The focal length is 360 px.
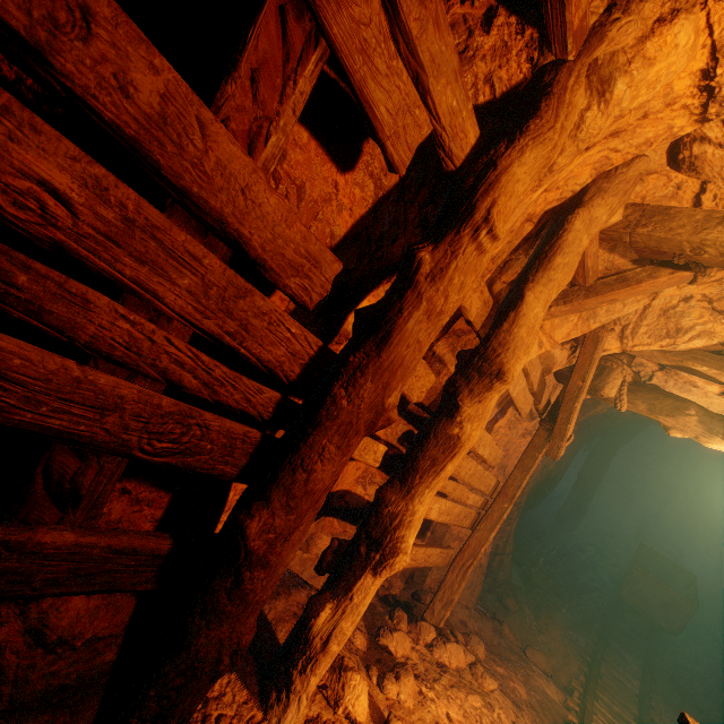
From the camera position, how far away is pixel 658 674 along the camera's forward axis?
6590mm

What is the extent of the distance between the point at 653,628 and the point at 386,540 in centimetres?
822

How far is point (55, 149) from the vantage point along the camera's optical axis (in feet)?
2.75

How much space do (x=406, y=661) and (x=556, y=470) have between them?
20.3 feet

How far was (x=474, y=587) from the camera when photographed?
5.87 metres

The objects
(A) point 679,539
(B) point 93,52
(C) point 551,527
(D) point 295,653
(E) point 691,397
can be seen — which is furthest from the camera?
(A) point 679,539

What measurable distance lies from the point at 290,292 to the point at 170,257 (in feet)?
1.43

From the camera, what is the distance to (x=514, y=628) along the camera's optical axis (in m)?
6.40

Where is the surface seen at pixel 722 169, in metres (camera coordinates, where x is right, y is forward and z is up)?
(2.43, 2.44, 1.30)

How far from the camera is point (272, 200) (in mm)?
1210

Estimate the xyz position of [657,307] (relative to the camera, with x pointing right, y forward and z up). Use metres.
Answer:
(3.00, 3.67, 0.56)

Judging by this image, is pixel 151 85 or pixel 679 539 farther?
pixel 679 539

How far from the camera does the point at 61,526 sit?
3.98ft

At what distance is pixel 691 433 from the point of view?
4074 mm

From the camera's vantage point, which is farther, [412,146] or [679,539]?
[679,539]

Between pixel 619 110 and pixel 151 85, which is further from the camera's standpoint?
pixel 619 110

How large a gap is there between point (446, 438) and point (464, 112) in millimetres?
1814

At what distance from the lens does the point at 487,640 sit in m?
5.41

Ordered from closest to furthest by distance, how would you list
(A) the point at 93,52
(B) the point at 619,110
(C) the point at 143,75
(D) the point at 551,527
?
1. (A) the point at 93,52
2. (C) the point at 143,75
3. (B) the point at 619,110
4. (D) the point at 551,527

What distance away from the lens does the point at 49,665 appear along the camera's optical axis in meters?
1.28

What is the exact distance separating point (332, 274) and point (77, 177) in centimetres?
84

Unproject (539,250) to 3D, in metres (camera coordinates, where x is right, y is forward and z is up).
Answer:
(1.31, 2.68, 0.82)

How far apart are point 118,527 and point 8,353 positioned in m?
0.86
